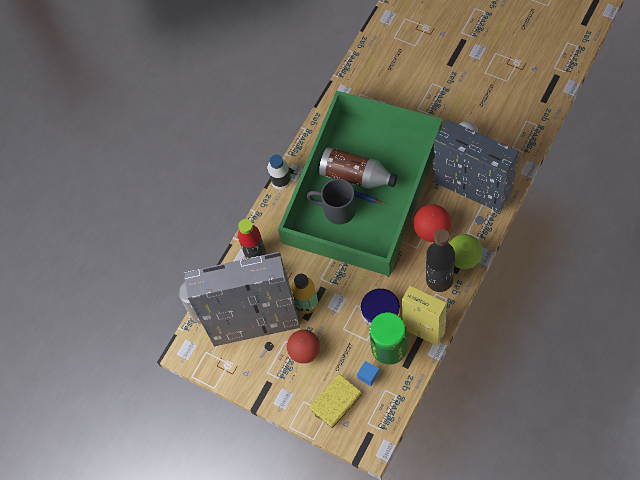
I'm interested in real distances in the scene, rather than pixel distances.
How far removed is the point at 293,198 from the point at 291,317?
0.930 ft

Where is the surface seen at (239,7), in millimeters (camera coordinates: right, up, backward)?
(-291, 839, -3777)

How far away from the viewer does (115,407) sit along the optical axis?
10.457 feet

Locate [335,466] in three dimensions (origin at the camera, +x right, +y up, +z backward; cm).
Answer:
(4.5, -66.1, -305.4)

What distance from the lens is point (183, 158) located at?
3534 mm

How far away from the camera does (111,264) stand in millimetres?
3391

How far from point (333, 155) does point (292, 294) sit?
1.146ft

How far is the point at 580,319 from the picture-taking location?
10.421ft

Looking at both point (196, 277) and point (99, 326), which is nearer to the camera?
point (196, 277)

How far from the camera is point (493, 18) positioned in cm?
259.5

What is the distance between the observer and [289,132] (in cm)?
354.0

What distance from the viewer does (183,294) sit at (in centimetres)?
220.9

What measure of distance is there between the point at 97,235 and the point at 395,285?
144.0 centimetres

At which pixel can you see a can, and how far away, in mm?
(379, 304), 2267 mm

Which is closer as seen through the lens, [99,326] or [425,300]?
[425,300]

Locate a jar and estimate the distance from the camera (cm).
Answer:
(388,338), 213.7 cm

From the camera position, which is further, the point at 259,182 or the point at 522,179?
the point at 259,182

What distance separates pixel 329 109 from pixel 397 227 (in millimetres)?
322

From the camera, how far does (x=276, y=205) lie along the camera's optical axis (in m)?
2.429
